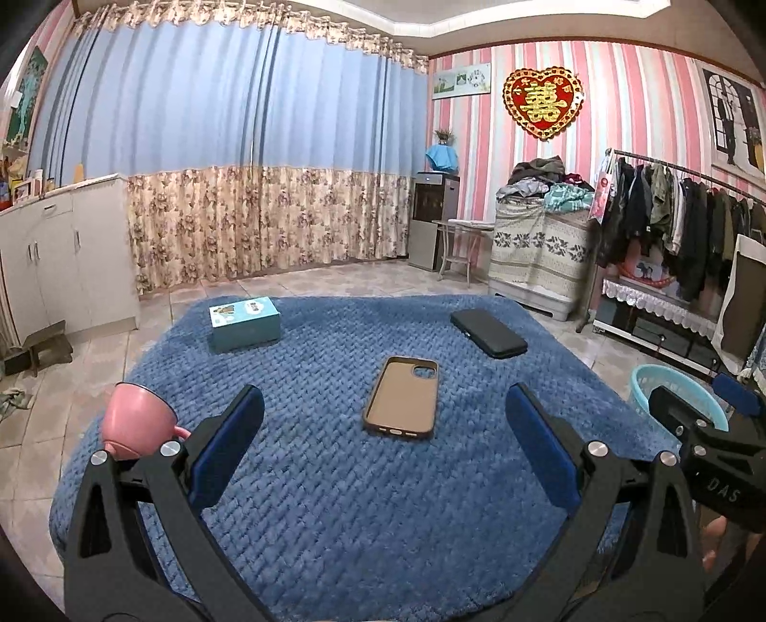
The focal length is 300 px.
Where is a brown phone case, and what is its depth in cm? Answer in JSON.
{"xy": [403, 405], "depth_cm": 33.0}
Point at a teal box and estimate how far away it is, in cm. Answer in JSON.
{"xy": [244, 323], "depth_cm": 40.9}
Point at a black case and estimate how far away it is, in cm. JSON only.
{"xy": [489, 333], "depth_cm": 49.1}
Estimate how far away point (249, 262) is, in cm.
231.6
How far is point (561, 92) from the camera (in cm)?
178.0
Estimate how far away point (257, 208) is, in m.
2.216
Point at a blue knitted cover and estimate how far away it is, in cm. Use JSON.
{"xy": [383, 503], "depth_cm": 20.9}
